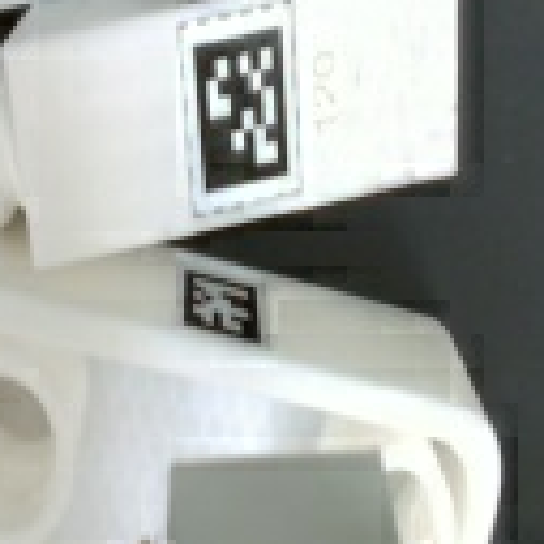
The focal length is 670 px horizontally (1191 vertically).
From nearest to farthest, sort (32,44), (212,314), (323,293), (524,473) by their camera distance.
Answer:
(32,44), (212,314), (323,293), (524,473)

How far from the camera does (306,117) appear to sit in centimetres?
16.1

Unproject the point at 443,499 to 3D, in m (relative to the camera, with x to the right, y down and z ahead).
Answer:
(0.047, 0.035, 0.187)

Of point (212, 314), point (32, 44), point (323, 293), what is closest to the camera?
point (32, 44)

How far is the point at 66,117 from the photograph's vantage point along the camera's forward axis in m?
0.155

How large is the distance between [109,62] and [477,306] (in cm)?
11.7

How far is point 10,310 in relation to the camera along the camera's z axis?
0.520 ft

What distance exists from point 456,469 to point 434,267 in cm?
3.6

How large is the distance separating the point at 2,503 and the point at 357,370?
9.5 centimetres

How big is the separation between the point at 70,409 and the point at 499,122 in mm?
126

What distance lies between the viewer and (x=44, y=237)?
0.521ft

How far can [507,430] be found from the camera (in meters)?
0.217

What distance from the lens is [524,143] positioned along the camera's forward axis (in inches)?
7.76

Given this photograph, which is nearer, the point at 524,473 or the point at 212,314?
the point at 212,314

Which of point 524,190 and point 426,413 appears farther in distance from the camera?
point 524,190

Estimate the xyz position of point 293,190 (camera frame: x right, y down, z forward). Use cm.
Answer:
(0.5, -1.1, 16.4)

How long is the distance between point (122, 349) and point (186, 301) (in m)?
0.020

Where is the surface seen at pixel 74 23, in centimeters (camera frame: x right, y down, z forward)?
(-4.6, -3.3, 15.8)

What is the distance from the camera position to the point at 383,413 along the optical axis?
0.582 feet

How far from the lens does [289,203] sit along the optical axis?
165mm

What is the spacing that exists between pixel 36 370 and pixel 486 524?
4.72 inches

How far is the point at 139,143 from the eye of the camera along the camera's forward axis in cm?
15.8

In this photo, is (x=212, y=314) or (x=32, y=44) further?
(x=212, y=314)
